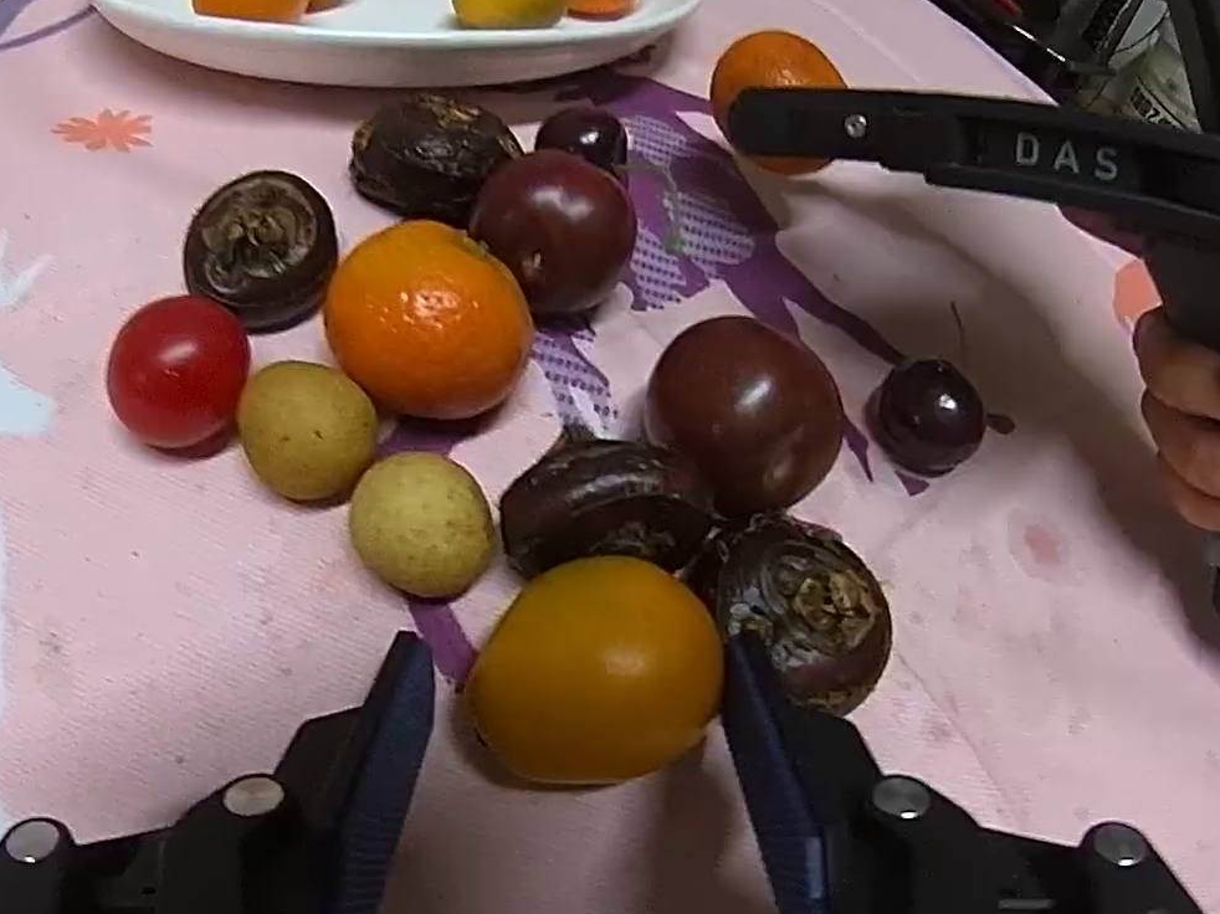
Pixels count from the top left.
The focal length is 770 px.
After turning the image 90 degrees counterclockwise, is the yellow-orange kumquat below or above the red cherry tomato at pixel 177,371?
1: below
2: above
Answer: 2: above
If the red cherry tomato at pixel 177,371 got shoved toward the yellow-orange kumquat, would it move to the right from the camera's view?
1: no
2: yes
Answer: 2: yes
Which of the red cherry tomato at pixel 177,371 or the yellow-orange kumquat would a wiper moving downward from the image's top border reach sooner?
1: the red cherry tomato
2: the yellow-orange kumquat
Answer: 1: the red cherry tomato
